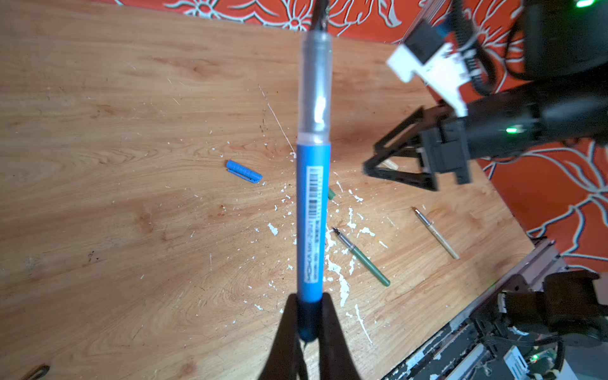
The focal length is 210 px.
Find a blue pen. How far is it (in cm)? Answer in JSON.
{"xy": [315, 58], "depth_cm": 6.4}
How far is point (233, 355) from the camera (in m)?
0.252
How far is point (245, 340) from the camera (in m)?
0.262
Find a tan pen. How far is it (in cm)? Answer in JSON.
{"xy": [429, 226], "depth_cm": 43.9}
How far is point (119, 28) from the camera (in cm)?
39.4
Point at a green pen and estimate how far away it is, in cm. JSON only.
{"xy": [345, 240], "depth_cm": 35.6}
